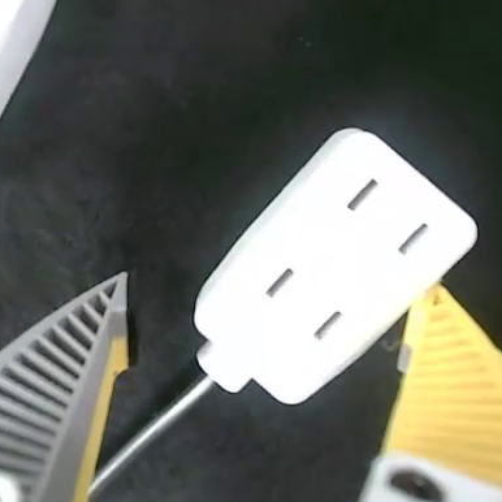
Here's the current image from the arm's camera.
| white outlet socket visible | Yes. |
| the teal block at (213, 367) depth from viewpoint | Teal block not found. |
